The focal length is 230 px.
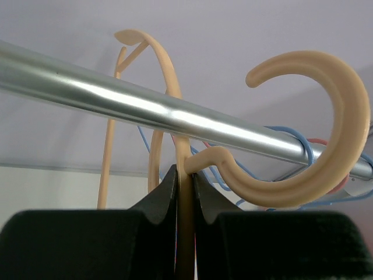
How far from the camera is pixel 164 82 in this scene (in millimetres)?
412

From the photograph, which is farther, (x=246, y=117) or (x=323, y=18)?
(x=246, y=117)

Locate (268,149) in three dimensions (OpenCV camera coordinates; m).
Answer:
(0.053, 0.005, 0.150)

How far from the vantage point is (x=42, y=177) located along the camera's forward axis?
54.6cm

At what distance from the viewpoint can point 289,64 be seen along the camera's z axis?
0.098 meters

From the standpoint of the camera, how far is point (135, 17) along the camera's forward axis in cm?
31.3

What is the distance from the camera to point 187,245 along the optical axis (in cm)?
10.5

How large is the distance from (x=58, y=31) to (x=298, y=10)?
35.7cm

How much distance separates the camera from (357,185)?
24.6 cm

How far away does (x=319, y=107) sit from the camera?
604mm

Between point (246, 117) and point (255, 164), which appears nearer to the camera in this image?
point (246, 117)

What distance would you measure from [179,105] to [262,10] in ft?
1.026

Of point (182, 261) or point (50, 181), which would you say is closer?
point (182, 261)

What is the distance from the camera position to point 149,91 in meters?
0.111

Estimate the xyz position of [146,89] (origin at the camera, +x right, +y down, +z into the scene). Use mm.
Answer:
(-21, -26, 111)

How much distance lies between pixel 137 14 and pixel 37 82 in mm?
269

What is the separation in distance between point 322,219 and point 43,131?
0.529 metres
